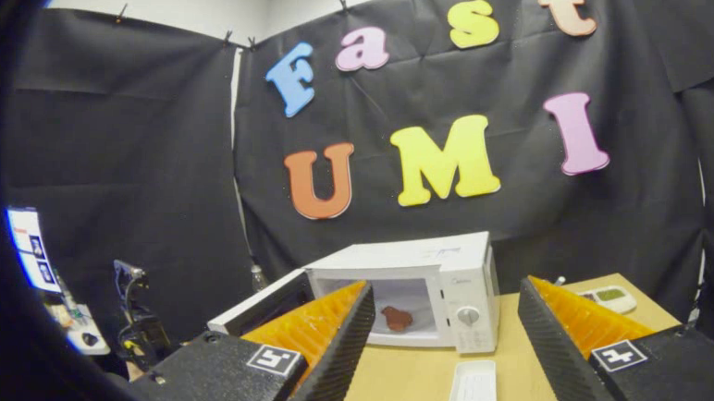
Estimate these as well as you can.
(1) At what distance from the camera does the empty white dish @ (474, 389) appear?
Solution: ~35.6 cm
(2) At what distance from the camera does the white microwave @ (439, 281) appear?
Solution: ~54.3 cm
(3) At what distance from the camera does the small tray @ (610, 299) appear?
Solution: ~48.6 cm
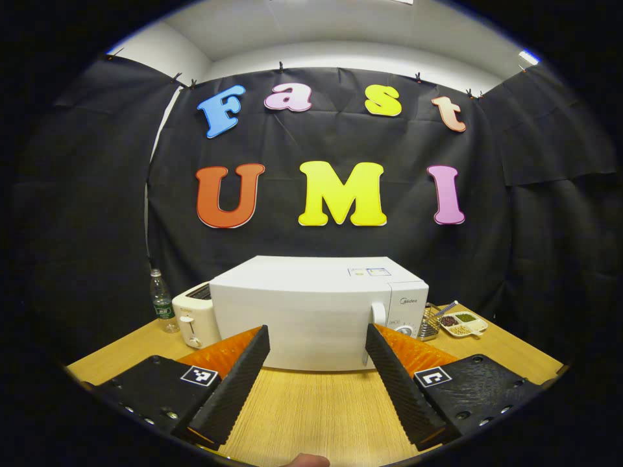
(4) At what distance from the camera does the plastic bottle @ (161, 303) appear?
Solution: ~42.9 cm
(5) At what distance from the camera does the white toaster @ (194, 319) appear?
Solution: ~37.3 cm
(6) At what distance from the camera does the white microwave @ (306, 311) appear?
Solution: ~32.4 cm
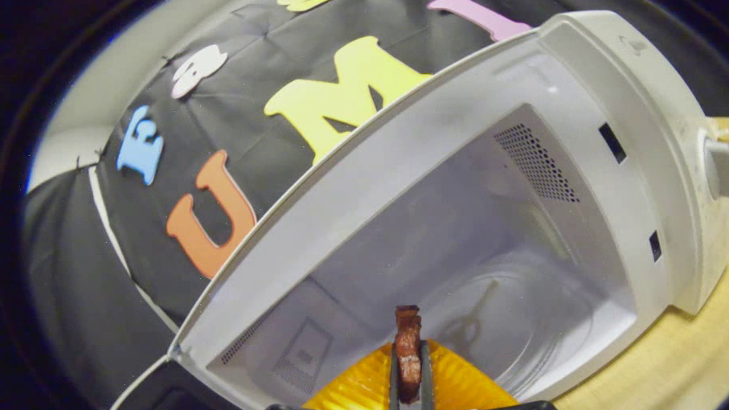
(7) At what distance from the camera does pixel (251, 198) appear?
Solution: ~56.1 cm
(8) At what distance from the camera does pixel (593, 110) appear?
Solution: ~7.6 cm
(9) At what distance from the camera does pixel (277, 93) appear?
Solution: ~57.6 cm
